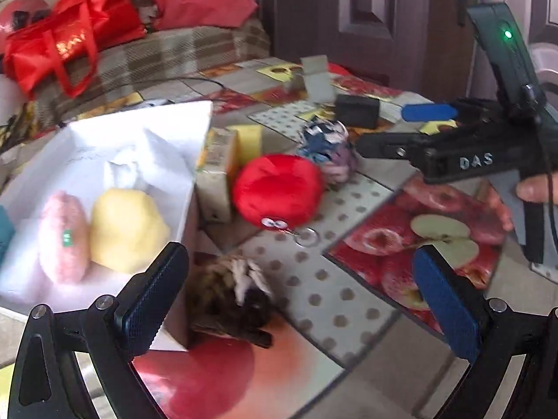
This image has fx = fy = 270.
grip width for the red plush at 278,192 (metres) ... 0.062
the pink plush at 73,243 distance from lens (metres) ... 0.128
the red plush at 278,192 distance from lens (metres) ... 0.184
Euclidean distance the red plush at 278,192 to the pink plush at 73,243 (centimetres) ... 15.0
